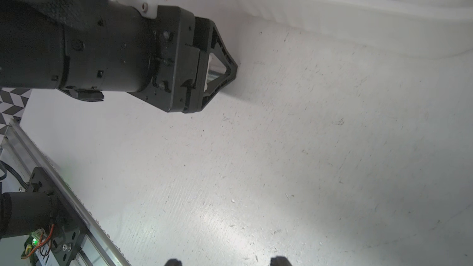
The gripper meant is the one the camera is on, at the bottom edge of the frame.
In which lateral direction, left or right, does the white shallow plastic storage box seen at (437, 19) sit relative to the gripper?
right
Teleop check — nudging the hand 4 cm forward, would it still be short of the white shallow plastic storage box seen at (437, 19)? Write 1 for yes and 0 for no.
1
